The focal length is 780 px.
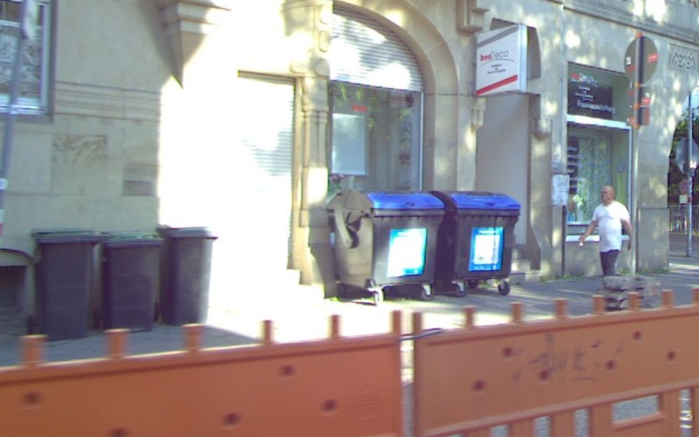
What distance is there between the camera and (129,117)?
31.0 feet

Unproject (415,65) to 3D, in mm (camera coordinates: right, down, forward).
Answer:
(1054, -2327, 12246)

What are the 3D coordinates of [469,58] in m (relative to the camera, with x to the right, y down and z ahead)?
(1.93, -2.46, 12.21)

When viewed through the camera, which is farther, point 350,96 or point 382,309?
point 350,96

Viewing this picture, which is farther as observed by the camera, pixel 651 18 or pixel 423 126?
pixel 651 18

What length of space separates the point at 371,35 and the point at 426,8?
3.09 feet

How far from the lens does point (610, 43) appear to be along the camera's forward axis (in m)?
14.4

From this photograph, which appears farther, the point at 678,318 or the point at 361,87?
the point at 361,87

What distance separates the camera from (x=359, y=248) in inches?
401

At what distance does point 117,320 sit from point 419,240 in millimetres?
3948

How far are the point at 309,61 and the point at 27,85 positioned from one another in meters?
3.52

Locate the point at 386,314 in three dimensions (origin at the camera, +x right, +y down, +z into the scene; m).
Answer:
(0.48, 1.12, 9.67)

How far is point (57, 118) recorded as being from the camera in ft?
29.6

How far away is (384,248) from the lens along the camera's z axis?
10086mm

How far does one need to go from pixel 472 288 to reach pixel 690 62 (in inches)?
327

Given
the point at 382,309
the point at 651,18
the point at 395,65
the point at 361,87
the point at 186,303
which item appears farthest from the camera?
the point at 651,18

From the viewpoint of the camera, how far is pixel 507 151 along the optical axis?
45.2 feet

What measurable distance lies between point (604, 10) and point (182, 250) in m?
9.49

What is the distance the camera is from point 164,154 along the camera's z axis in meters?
9.69

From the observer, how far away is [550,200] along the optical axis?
13301 millimetres

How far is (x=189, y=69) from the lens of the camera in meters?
9.59

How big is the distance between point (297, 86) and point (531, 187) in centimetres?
469

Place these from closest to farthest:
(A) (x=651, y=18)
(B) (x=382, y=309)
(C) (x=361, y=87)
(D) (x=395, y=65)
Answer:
(B) (x=382, y=309) < (D) (x=395, y=65) < (C) (x=361, y=87) < (A) (x=651, y=18)
